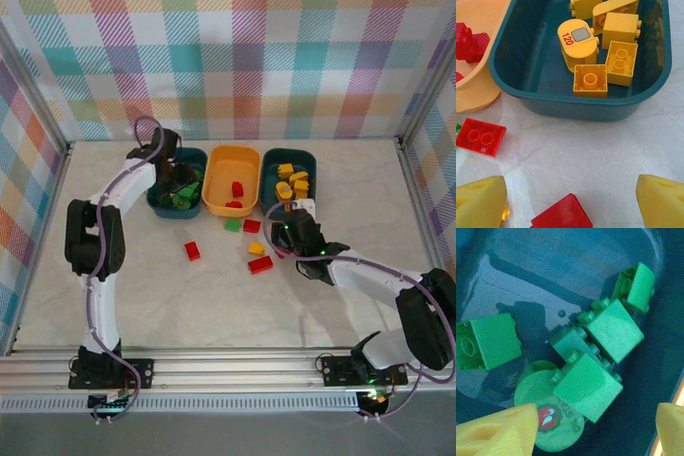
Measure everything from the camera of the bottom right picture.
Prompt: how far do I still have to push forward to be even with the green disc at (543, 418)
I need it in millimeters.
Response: 24 mm

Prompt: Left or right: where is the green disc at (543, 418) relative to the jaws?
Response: Left

